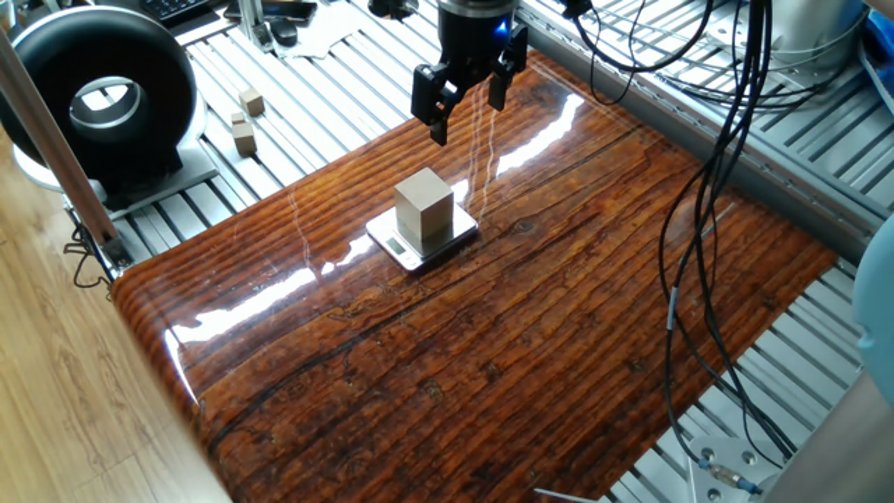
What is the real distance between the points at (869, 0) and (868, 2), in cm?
0.3
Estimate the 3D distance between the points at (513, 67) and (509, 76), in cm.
1.3
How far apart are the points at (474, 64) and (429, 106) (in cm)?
6.2
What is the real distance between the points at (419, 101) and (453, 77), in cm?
4.3
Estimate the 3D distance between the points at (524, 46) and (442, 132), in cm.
12.9
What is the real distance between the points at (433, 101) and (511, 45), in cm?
11.8
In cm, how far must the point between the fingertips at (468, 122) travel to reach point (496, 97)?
4.5
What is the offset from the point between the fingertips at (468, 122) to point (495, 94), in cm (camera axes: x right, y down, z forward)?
3.1, -3.4, 0.7
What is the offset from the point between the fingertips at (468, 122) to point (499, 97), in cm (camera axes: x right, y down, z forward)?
3.5, -3.0, 0.3
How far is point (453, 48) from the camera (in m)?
0.631
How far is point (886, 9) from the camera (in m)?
0.356
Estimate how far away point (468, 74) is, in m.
0.656
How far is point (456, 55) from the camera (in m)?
0.639
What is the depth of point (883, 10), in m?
0.360
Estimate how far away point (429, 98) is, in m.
0.649
